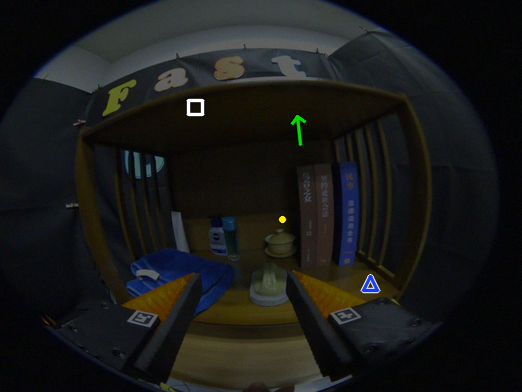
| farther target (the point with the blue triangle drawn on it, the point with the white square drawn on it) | point with the blue triangle drawn on it |
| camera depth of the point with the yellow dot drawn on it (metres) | 0.530 |
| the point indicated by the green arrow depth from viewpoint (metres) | 0.303 |
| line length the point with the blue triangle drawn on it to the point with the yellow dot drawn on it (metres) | 0.330 |
